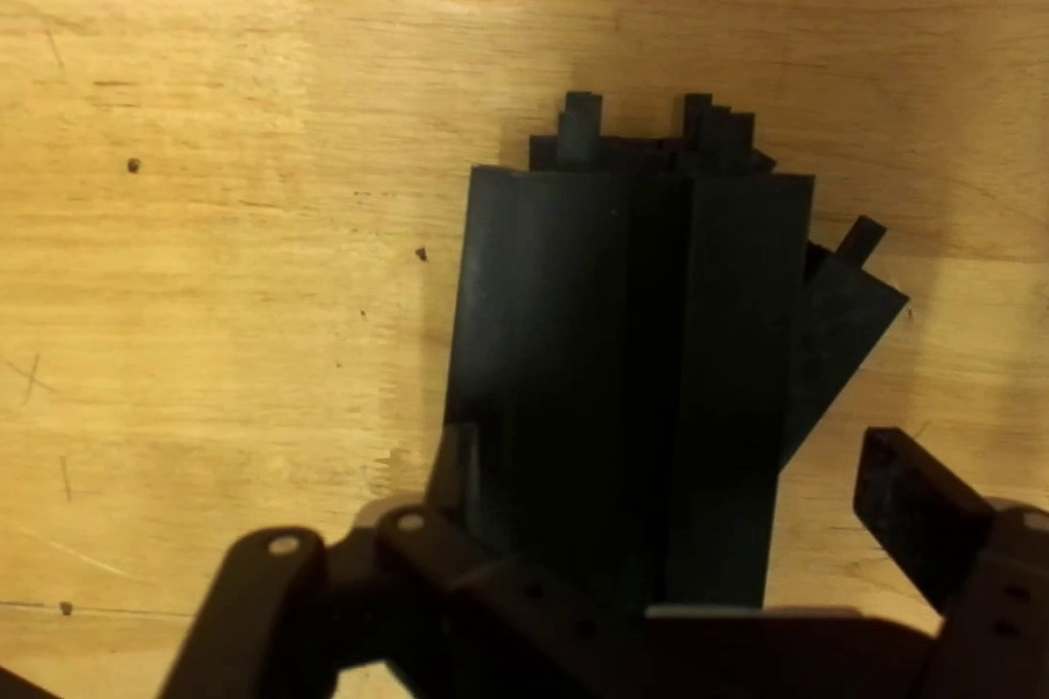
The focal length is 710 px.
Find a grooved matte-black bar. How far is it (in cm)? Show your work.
Location: (742, 384)
Edge pixels: (680, 385), (788, 392)
Size in pixels = √((788 − 680)² + (392 − 385)²) = 108 px
Real size ≈ 2.5 cm
Distance = focal length × real size / size in pixels = 710 × 2.5 / 108 = 16.4 cm
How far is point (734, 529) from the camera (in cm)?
17.0
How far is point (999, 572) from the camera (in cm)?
9.4
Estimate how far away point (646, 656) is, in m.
0.075
